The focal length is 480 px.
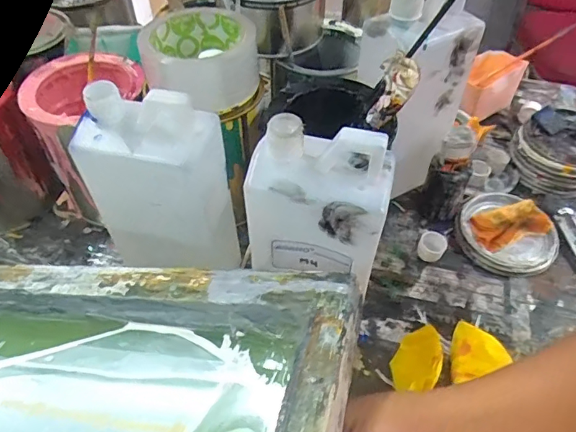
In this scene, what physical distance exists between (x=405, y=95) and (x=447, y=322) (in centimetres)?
22.3

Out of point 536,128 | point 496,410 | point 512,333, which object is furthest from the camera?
point 536,128

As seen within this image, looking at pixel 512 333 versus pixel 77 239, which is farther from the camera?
pixel 77 239

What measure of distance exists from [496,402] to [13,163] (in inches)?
19.13

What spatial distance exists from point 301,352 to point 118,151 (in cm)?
18.1

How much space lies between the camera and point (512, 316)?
462mm

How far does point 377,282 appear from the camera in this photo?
477 mm

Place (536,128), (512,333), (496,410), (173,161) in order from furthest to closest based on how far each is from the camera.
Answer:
(536,128) → (512,333) → (173,161) → (496,410)

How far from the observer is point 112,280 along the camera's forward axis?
0.34m

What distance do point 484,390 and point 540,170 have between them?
35.0cm

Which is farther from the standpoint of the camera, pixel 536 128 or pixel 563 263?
pixel 536 128

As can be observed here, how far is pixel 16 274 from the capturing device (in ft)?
1.23

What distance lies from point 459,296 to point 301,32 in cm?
31.0

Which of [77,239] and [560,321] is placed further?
[77,239]

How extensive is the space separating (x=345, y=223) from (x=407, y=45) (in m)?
0.17

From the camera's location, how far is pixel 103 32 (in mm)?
525

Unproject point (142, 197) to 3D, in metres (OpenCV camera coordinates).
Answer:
(-0.107, -0.013, 0.351)

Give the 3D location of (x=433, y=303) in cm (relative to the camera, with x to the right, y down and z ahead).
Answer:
(14.3, 8.6, 47.0)

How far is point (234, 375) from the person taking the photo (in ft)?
1.02

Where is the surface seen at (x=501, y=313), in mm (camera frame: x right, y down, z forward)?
(207, 94, 464)

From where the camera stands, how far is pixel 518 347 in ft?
1.45

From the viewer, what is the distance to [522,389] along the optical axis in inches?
11.53

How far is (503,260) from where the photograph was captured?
0.49m
